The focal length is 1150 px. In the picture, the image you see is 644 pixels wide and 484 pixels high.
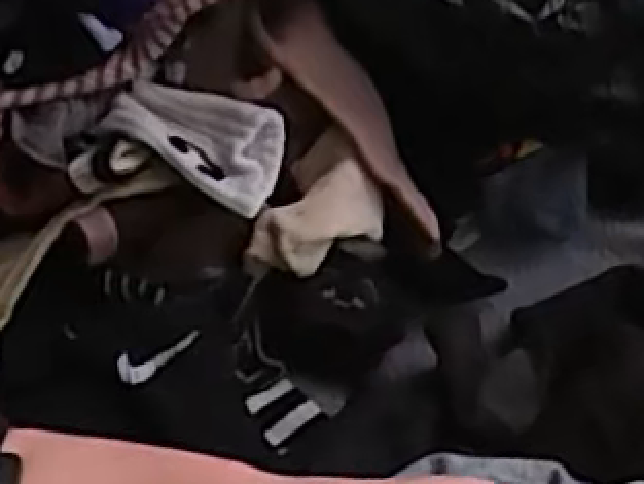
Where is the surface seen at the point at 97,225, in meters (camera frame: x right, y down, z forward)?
(-0.121, -0.009, 0.635)

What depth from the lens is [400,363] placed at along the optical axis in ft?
2.205

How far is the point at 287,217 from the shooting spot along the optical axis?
624 mm

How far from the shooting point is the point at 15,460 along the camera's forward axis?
14.05 inches

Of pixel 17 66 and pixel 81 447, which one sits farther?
pixel 17 66

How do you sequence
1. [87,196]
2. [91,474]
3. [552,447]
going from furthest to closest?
[87,196], [552,447], [91,474]

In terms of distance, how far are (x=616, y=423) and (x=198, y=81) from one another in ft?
0.969

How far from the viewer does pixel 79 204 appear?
62.7 cm

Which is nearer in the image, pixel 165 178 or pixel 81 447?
pixel 81 447

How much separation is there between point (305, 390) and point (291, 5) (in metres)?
0.218

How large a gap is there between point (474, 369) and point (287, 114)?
177mm

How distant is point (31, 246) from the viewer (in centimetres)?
62.8

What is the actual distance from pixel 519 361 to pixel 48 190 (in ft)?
0.881

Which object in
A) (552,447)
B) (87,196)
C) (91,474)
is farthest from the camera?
(87,196)

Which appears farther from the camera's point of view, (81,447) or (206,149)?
(206,149)

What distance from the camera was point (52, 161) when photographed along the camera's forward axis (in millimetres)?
632

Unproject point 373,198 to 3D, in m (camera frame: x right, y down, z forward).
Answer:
(0.029, -0.024, 0.639)

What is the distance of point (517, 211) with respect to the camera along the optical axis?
0.700m

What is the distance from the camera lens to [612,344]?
58.1 cm

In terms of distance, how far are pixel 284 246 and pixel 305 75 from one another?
0.321ft

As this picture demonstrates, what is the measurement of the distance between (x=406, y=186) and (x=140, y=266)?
0.517 ft

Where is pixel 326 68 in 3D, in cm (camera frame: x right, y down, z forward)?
(0.2, -9.6, 64.0)

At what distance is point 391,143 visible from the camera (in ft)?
2.146
